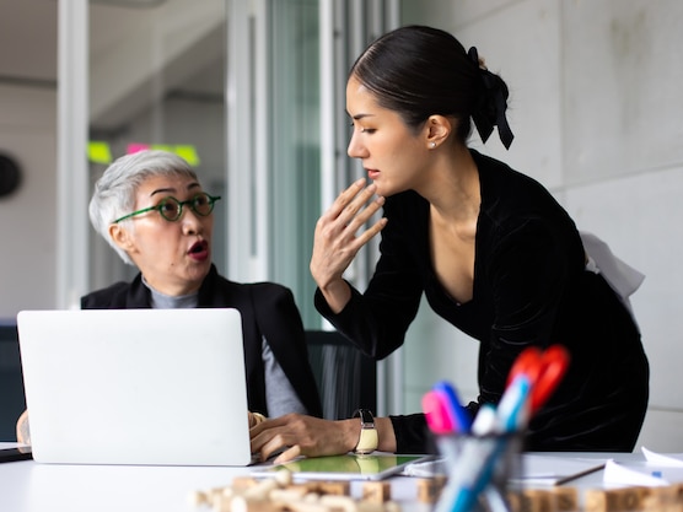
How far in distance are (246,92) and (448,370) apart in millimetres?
1740

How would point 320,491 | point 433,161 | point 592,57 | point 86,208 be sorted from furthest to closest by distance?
point 86,208
point 592,57
point 433,161
point 320,491

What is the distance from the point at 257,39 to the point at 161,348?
11.6 feet

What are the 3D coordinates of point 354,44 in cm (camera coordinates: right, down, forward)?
(6, -103, 463)

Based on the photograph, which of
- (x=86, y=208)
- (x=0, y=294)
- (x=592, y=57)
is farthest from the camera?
(x=0, y=294)

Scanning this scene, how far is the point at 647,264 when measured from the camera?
3352 millimetres

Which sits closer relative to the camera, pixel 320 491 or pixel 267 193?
pixel 320 491

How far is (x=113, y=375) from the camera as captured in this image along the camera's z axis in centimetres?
156

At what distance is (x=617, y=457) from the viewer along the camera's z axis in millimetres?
1606

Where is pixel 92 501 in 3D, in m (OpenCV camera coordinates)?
(-0.34, 0.33, 1.29)

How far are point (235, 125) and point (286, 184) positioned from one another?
0.43m

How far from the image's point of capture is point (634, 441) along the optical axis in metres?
2.08

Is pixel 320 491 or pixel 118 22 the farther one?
pixel 118 22

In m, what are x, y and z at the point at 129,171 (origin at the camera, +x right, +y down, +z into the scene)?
(-0.58, -0.23, 2.61)

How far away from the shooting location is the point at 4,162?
243 inches

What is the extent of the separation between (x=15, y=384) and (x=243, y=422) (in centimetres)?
120

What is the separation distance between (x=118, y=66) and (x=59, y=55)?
0.99ft

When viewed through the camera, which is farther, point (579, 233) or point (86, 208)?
point (86, 208)

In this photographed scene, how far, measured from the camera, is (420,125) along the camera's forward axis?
198cm

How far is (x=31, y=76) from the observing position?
5208 millimetres

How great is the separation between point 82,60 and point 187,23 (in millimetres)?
692

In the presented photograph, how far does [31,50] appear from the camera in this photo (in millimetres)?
4898

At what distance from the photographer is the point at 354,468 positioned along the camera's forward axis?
144cm
